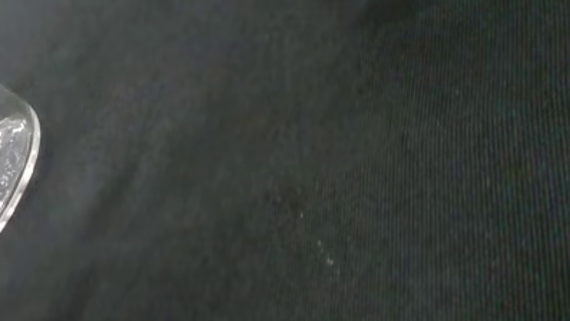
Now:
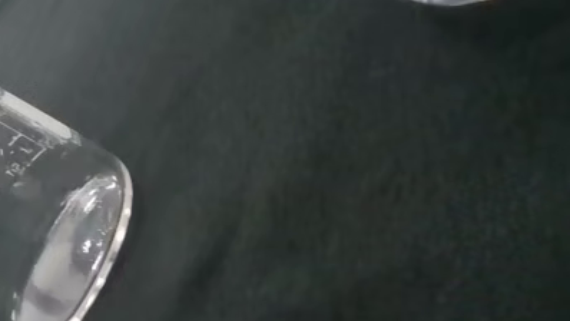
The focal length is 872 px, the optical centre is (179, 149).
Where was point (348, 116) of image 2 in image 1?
[236, 73]
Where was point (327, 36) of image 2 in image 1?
[221, 4]
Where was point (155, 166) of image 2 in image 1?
[61, 112]
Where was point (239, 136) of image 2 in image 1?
[141, 87]
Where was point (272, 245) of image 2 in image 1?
[168, 179]
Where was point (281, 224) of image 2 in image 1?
[176, 161]
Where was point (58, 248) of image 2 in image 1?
out of view
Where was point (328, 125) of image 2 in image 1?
[219, 80]
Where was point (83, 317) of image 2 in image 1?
out of view
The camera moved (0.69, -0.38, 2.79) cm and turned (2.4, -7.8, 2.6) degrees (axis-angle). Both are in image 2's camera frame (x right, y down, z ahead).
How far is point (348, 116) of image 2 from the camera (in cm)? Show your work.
Match in image 1: (236, 73)
Lens distortion: small
Corrected for the turn = (236, 73) rotated by (-2.4, 7.8, -2.6) degrees = (354, 103)
Shift in y = 103 - 116 = -13 px
Pixels from centre = 103 - 149 = -46 px
Depth = (focal length · move down - pixels from centre · move ahead) / shift = (872 · (-0.38) - (-46) · 2.79) / (-13) = (-331.36 - (-128.34)) / (-13) = -203.02 / (-13) = 15.6 cm
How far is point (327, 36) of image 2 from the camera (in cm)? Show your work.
Match in image 1: (221, 4)
Lens distortion: small
Corrected for the turn = (221, 4) rotated by (-2.4, 7.8, -2.6) degrees = (335, 35)
Shift in x = 335 - 327 = 8 px, too small to triangulate
Estimated depth ≈ 18.8 cm
